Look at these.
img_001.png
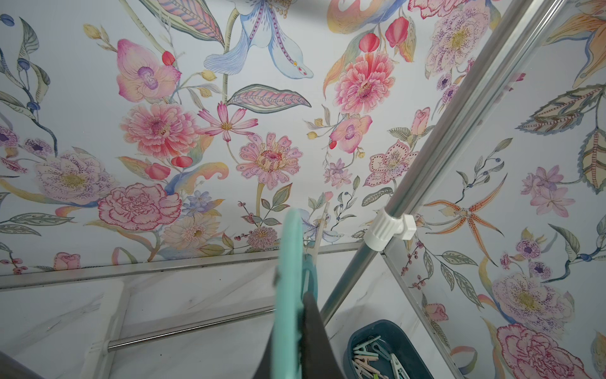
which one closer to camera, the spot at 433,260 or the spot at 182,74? spot at 182,74
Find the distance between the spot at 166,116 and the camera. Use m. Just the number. 0.372
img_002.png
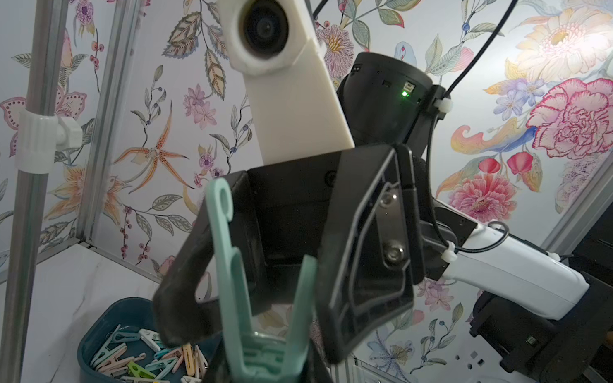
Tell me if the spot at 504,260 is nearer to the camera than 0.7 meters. Yes.
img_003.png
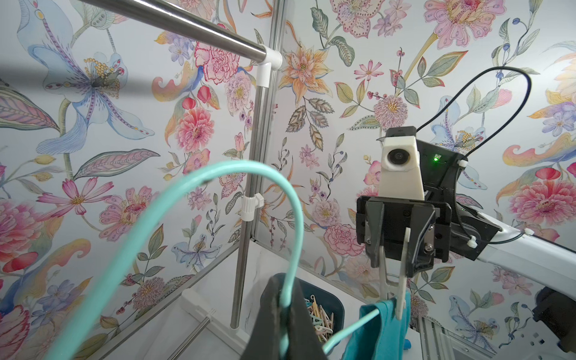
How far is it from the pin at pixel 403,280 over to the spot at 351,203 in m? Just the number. 0.595
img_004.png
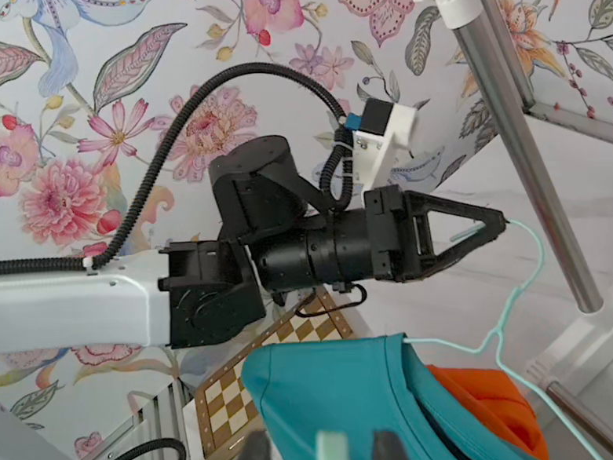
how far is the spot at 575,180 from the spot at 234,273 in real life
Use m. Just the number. 0.525
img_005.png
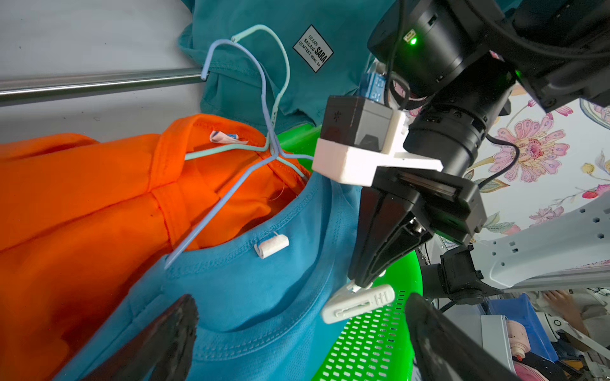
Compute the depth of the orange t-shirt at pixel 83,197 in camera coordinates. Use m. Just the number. 0.088
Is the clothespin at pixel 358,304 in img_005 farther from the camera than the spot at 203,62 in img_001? No.
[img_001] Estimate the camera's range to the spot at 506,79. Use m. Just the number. 0.151
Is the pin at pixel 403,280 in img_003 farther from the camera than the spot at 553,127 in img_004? No.
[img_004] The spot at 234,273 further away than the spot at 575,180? No.
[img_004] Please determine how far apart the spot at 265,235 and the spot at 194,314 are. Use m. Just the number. 0.074
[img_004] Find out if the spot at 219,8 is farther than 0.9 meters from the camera No.
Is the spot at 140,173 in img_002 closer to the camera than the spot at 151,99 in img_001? No.
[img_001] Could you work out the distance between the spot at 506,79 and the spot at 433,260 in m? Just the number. 0.634
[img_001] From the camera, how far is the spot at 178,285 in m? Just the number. 0.514
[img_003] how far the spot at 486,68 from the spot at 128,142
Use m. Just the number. 0.889
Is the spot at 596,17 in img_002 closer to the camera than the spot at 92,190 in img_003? No.
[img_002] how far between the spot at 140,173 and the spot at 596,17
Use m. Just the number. 0.973
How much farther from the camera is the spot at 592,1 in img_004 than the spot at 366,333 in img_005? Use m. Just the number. 0.387
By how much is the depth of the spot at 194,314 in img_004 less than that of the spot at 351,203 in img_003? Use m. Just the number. 0.357
